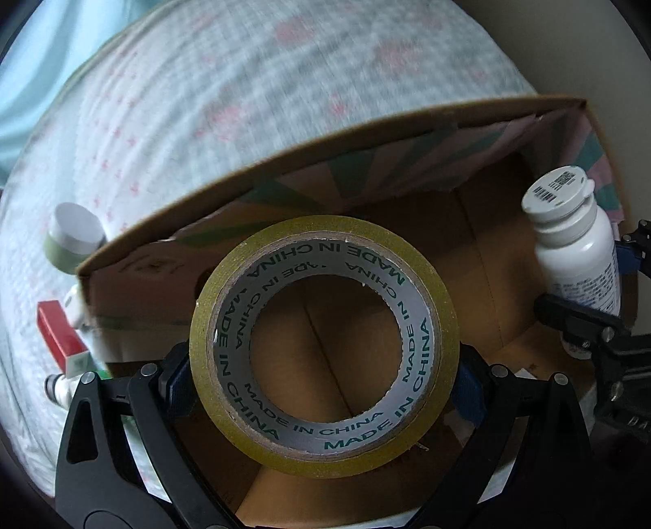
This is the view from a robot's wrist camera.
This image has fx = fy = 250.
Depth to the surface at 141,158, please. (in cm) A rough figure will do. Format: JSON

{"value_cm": 17}

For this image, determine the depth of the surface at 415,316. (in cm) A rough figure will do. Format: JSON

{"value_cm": 9}

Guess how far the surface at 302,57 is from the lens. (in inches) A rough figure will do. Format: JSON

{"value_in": 7}

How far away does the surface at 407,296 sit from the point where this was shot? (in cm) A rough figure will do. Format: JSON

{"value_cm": 9}

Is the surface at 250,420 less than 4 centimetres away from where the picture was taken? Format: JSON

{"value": false}

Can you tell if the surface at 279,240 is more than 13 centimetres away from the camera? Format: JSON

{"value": false}

